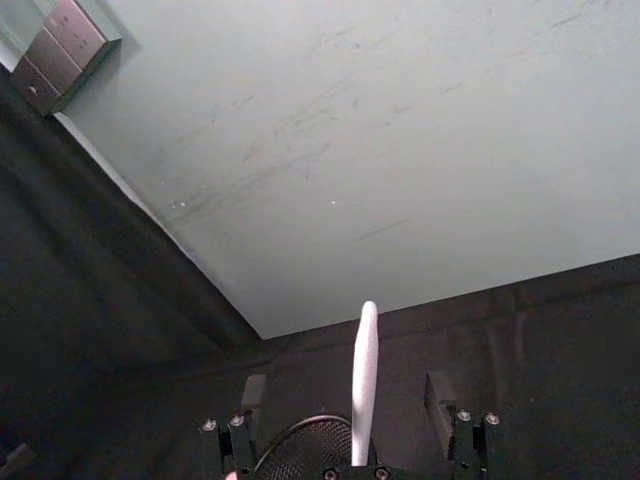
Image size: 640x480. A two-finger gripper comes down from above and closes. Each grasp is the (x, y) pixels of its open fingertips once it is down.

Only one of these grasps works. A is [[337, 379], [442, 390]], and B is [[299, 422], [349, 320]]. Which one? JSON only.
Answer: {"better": "A", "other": "misses"}

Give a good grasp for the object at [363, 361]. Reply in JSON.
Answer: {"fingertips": [[364, 453], [405, 328]]}

